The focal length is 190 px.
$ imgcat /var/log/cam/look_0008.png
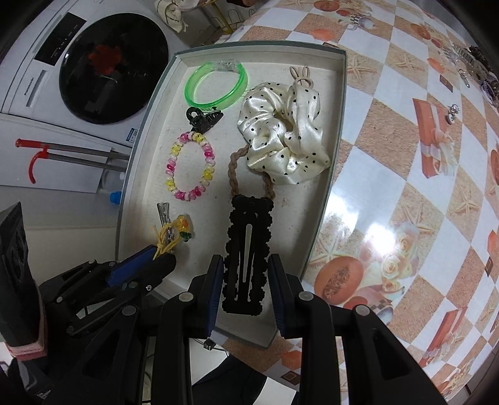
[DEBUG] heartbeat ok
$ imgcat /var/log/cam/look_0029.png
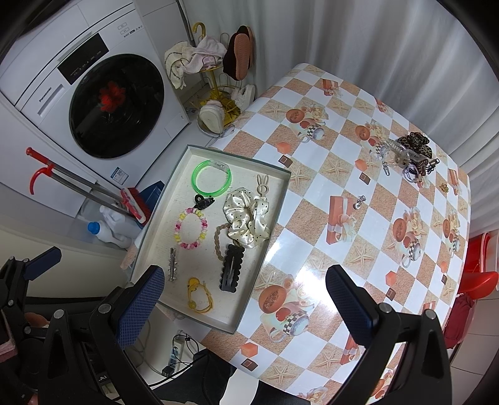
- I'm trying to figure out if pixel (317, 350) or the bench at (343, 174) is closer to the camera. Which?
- Pixel (317, 350).
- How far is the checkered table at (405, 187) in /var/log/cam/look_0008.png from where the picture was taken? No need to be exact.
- 5 in.
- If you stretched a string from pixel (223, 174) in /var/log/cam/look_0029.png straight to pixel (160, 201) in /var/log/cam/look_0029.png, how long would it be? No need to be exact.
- 5 in.
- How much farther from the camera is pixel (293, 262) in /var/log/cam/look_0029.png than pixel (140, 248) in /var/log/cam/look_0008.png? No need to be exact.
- 3 in.
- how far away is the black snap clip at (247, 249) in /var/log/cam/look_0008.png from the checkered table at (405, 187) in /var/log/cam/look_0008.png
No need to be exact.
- 6 in.
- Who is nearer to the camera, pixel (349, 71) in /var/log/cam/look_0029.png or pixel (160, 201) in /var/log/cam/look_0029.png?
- Pixel (160, 201) in /var/log/cam/look_0029.png.
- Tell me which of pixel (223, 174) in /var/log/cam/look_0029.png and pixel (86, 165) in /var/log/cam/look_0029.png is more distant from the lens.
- Pixel (86, 165) in /var/log/cam/look_0029.png.
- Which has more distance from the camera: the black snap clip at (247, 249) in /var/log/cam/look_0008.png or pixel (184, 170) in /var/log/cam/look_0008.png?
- Pixel (184, 170) in /var/log/cam/look_0008.png.
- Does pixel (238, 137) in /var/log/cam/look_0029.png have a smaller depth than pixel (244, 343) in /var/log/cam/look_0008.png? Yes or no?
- No.
